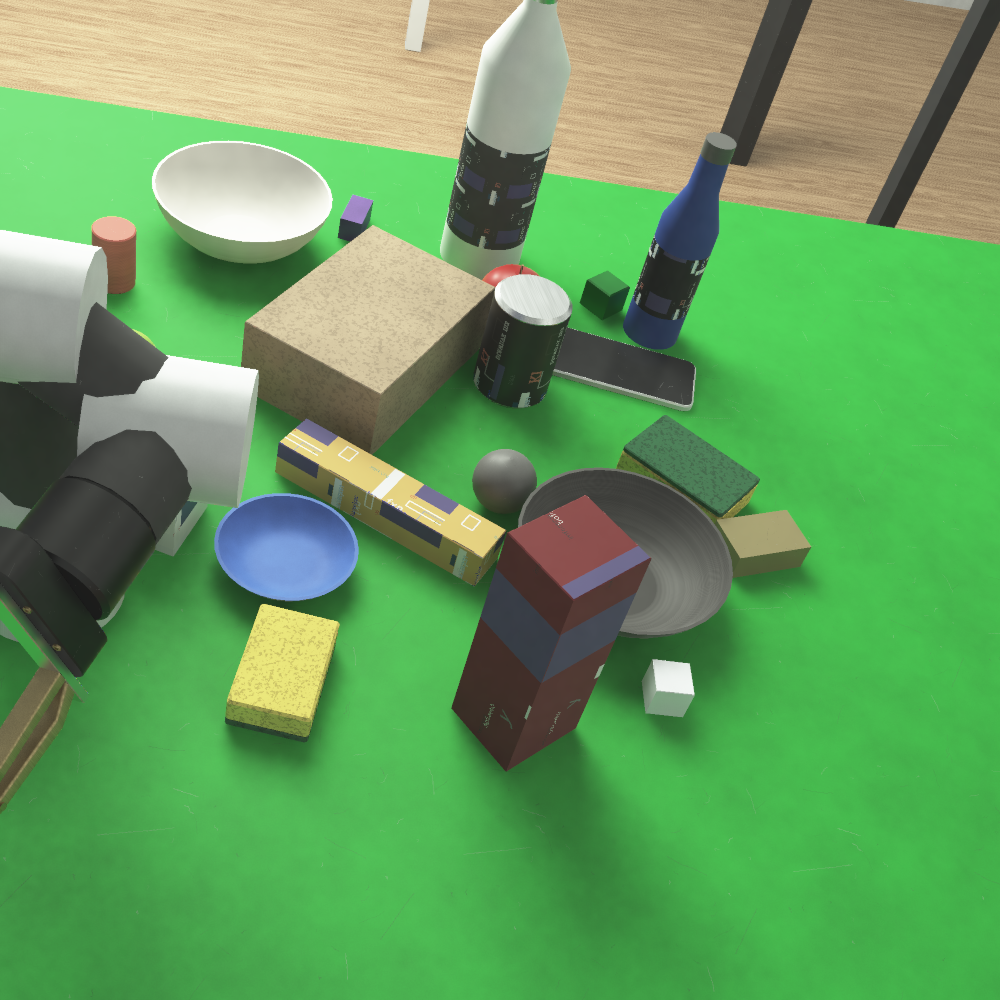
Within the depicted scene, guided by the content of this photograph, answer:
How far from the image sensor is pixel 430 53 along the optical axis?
3.129 metres

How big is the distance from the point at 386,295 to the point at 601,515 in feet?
1.369

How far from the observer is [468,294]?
120.9 centimetres

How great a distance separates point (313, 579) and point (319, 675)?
0.115 meters

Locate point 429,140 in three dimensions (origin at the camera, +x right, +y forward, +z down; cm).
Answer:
(-15.7, 284.3, -80.2)

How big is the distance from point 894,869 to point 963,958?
0.076 metres

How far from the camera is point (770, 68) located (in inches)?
113.56

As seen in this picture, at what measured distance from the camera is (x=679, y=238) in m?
1.248

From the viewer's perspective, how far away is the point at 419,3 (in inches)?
119.21

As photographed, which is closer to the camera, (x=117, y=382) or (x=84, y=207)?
(x=117, y=382)

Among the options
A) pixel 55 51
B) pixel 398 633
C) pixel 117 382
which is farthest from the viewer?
pixel 55 51

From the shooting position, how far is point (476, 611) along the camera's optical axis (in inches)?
40.98

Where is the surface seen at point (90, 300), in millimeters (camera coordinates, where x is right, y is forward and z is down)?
(-229, 713, -112)

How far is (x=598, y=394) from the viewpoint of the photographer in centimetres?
127.0

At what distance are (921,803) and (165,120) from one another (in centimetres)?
107.4

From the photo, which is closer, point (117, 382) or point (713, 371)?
point (117, 382)

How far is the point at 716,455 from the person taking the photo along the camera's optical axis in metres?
1.192
